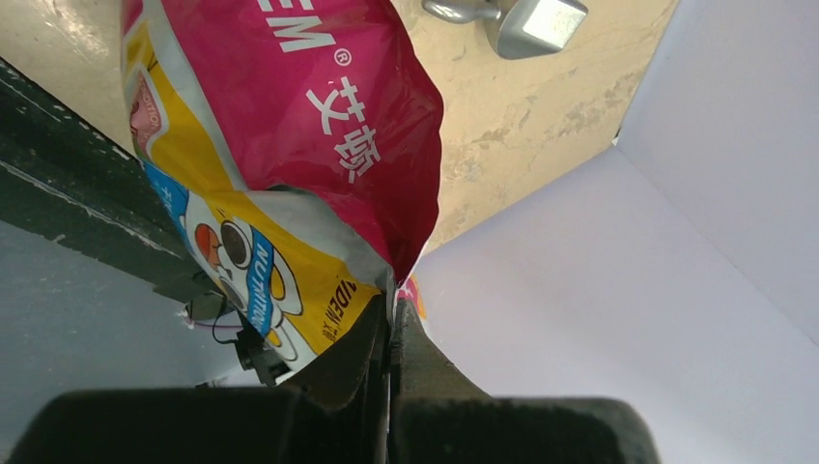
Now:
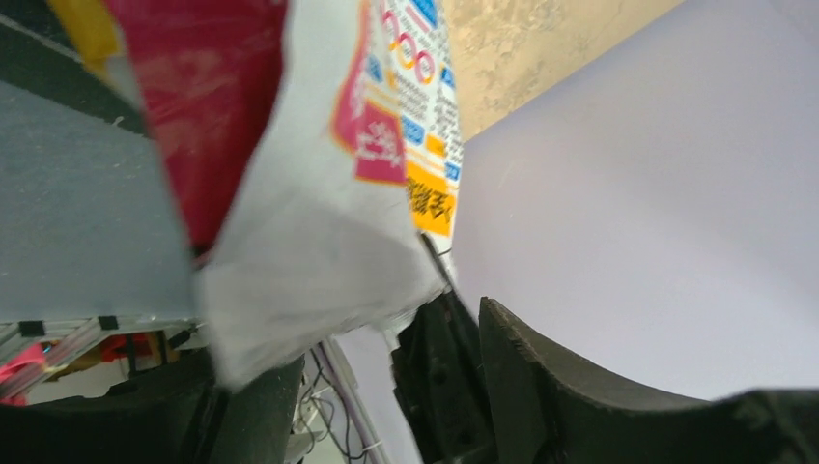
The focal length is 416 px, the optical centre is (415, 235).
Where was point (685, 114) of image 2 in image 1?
[588, 254]
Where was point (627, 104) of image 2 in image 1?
[541, 243]
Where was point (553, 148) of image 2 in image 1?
[480, 278]
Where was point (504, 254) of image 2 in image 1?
hidden
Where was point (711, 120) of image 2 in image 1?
[609, 260]
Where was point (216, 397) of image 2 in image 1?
on the gripper
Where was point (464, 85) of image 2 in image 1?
hidden
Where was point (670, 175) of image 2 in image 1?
[581, 306]
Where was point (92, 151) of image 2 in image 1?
[21, 265]
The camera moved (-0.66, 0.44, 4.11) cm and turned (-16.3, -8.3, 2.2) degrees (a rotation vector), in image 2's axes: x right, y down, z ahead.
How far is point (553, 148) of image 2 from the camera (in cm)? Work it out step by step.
Same point in image 1: (480, 278)
Lens distortion: small
Corrected for the turn = (480, 278) rotated by (16.3, 8.3, -2.2) degrees = (545, 154)
Disparity in x = 545 - 553 = -8 px, too small to triangulate
Depth: about 79.3 cm
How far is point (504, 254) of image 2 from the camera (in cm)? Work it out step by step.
Same point in image 1: hidden, so can't triangulate
Depth: about 79.3 cm
